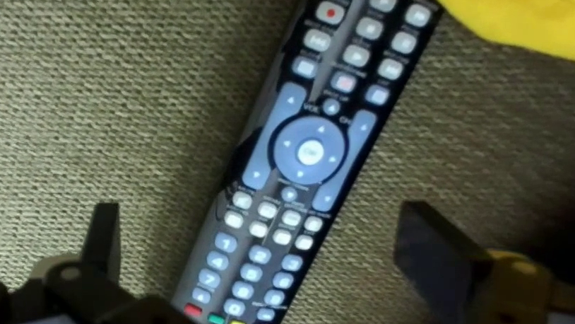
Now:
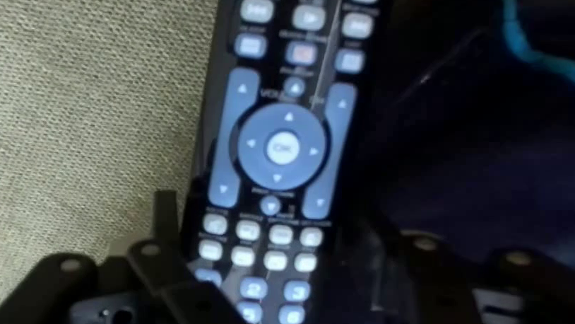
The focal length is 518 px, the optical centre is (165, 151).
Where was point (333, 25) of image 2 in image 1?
moved
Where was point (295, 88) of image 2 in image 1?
moved
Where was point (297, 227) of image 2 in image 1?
moved
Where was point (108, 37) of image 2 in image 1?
hidden
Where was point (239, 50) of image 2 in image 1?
moved
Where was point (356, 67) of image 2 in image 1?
moved
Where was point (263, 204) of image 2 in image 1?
moved
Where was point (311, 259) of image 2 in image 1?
moved
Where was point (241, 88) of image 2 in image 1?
moved
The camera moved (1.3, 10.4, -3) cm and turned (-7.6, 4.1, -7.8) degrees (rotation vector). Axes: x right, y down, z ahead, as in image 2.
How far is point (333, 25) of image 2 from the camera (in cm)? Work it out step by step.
In image 1: it moved, so can't triangulate
Depth ≈ 13.9 cm
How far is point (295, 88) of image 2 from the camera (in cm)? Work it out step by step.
In image 1: it moved, so can't triangulate
Depth ≈ 14.4 cm
